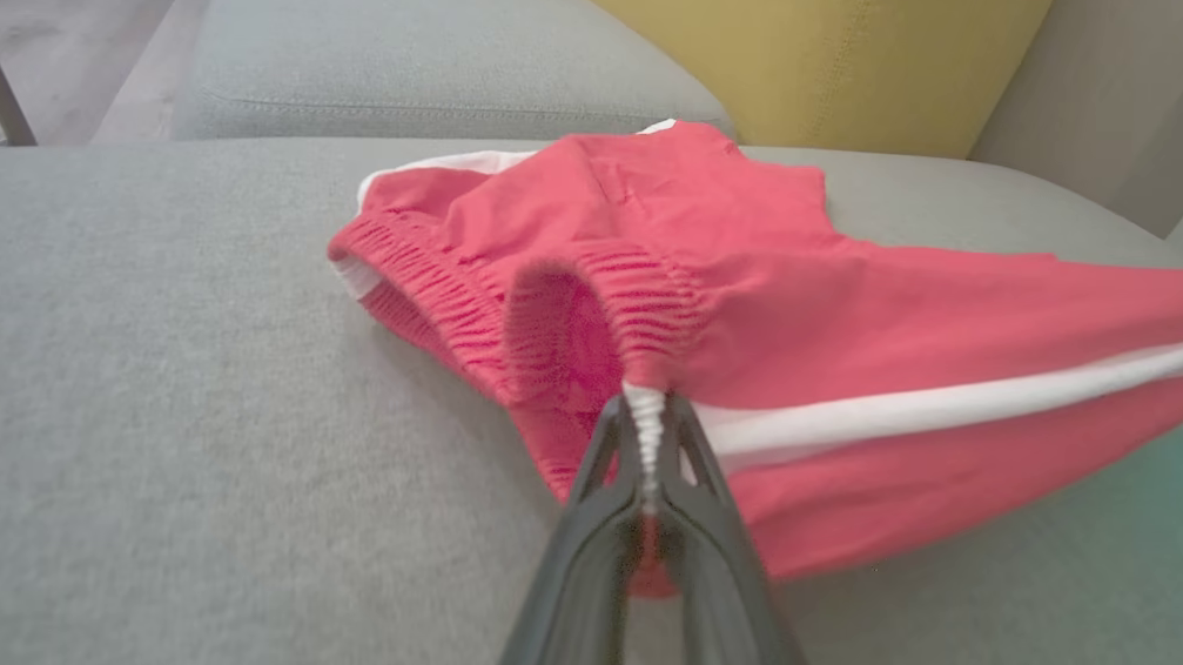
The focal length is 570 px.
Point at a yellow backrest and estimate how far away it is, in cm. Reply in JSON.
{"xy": [851, 21], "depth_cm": 58.4}
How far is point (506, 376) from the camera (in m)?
0.132
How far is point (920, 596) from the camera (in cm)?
17.4
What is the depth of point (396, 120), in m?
0.496
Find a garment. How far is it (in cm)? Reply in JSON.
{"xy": [919, 382], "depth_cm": 13.9}
